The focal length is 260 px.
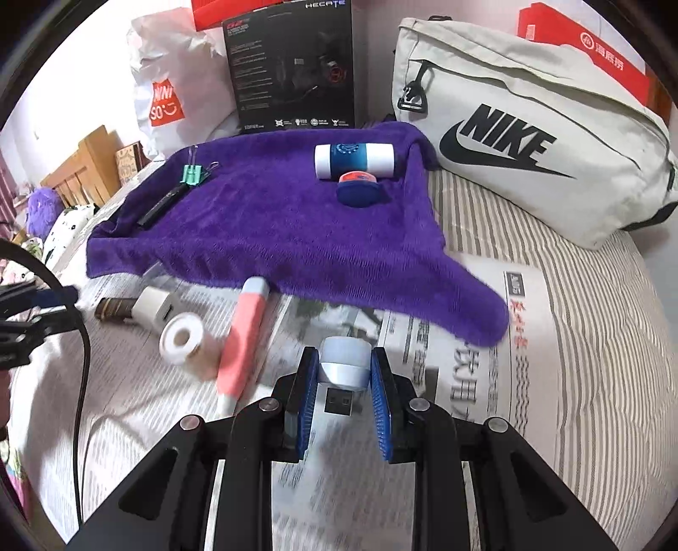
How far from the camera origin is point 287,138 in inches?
10.79

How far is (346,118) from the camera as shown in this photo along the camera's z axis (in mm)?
335

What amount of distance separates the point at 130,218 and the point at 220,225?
14.3 cm

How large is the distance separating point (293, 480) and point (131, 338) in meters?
0.157

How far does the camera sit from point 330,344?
114 millimetres

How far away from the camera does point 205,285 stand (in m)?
0.174

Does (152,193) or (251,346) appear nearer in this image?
(251,346)

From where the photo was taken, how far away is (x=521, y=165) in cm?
18.8

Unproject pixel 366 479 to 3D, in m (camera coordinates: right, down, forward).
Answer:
(0.010, 0.089, 0.098)

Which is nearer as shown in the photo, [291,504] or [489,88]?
[291,504]

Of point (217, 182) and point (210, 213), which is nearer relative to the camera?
point (210, 213)

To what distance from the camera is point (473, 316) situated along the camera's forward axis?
12.9 centimetres

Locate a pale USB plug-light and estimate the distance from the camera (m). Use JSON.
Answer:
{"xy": [343, 362], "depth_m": 0.106}

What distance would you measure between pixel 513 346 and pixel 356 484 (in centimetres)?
11.6

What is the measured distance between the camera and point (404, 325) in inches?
5.89

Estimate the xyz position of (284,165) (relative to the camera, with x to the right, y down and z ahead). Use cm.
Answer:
(-7.1, -14.4, 27.7)

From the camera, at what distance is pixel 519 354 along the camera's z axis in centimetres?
12.7

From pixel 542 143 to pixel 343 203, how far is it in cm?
20.0
